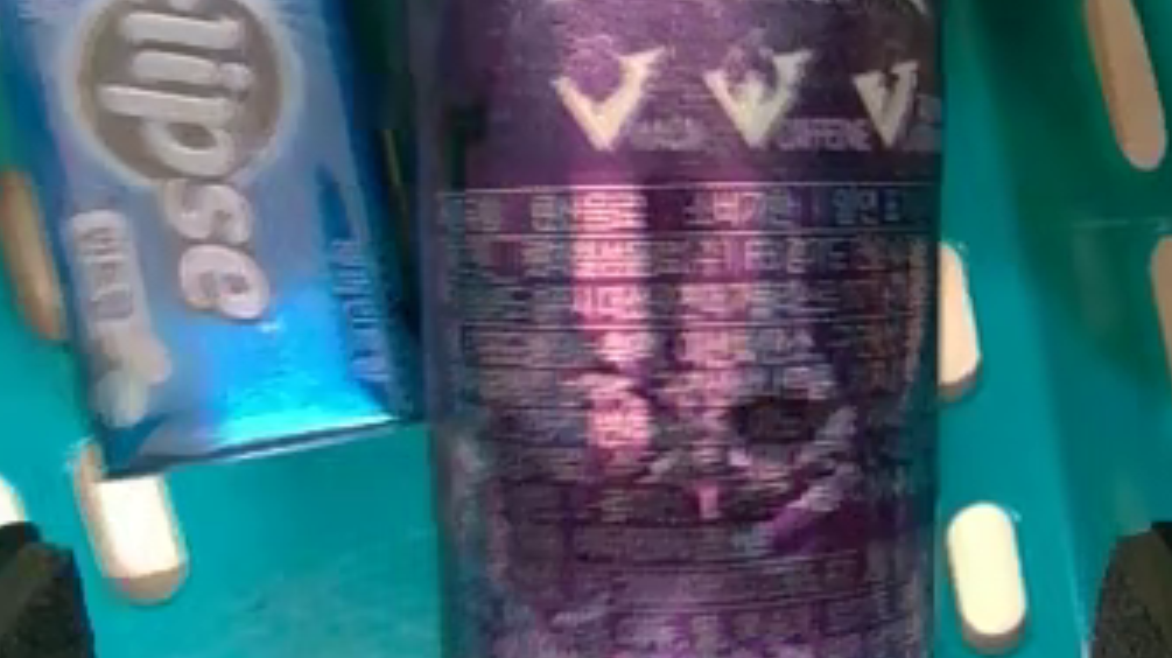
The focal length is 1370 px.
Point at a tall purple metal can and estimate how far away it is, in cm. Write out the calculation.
Location: (690, 432)
Endpoints: (429, 401), (932, 398)
Apparent size = √((932 - 429)² + (401 - 398)²) = 503 px
Actual size ≈ 4.8 cm
Depth = focal length × actual size / apparent size = 1370 × 4.8 / 503 = 13.1 cm
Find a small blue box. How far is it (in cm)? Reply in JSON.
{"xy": [187, 96], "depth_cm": 14.5}
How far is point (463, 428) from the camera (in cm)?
13.0
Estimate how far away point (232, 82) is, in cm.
14.6
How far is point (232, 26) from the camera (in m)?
0.14
